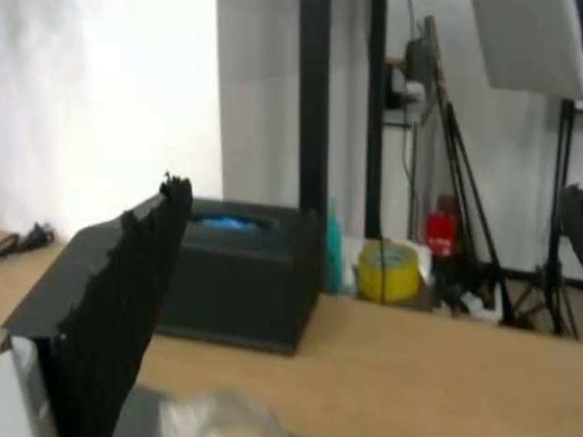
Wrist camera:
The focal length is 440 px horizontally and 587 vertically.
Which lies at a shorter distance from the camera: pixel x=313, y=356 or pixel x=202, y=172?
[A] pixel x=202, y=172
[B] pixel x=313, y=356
B
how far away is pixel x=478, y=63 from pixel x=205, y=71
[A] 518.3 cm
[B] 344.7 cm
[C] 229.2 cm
C
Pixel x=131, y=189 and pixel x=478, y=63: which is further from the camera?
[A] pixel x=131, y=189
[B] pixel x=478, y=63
B
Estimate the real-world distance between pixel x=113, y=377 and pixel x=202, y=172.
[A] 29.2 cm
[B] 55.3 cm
B
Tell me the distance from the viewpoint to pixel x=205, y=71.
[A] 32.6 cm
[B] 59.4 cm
B
